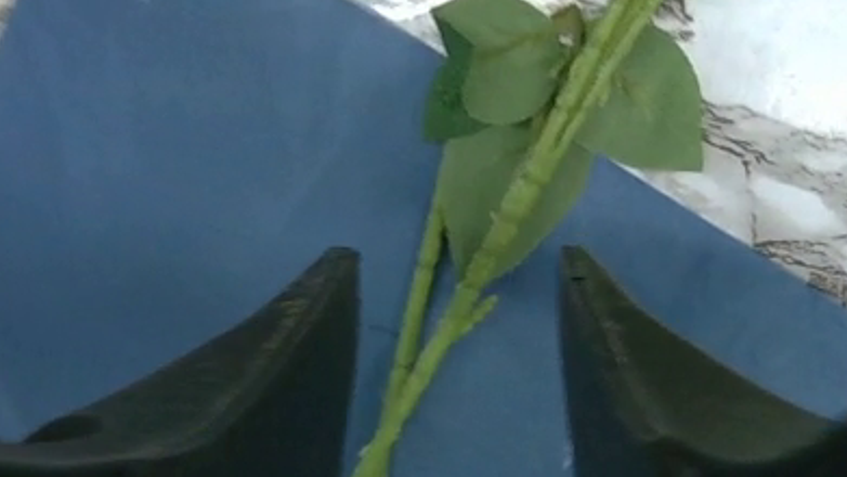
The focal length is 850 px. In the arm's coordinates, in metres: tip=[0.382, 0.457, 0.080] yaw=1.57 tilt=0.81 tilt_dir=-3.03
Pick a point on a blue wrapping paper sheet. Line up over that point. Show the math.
Blue wrapping paper sheet: pixel (193, 118)
Spot straight below the gripper: (489, 225)
Offset right in the picture ≈ -0.076 m
Offset up in the picture ≈ 0.025 m
Picture right, in the arm's axes = (cos(yaw), sin(yaw)) = (cos(1.57), sin(1.57)) = (0.001, 1.000)
Picture up, in the arm's axes = (-sin(yaw), cos(yaw)) = (-1.000, 0.001)
Move = offset right × picture right + offset up × picture up = -0.076 × (0.001, 1.000) + 0.025 × (-1.000, 0.001) = (-0.025, -0.076) m
Goal = tip + move = (0.382, 0.457) + (-0.025, -0.076) = (0.357, 0.381) m
Length of the move = √((-0.025)² + (-0.076)²) = 0.080 m
Lined up before the move (within 0.02 m)? 0.080 ≥ 0.02, so no
